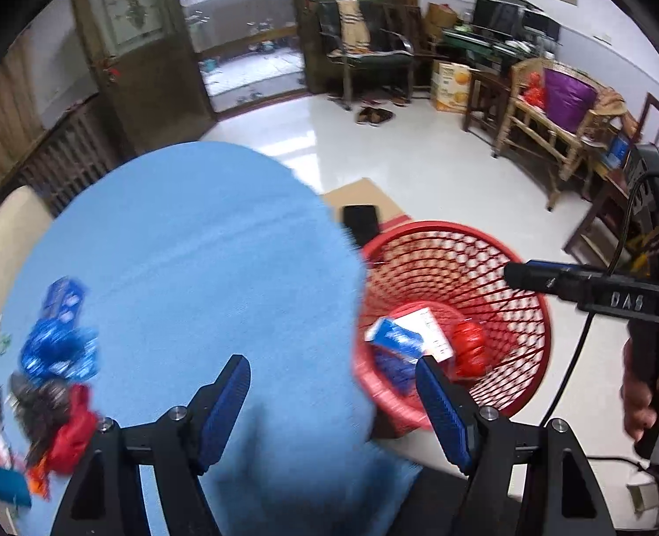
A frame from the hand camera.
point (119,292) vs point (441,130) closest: Point (119,292).
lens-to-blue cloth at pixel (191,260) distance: 0.259 m.
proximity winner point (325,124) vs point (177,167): Point (177,167).
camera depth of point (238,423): 0.162 m.
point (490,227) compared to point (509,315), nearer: Point (509,315).
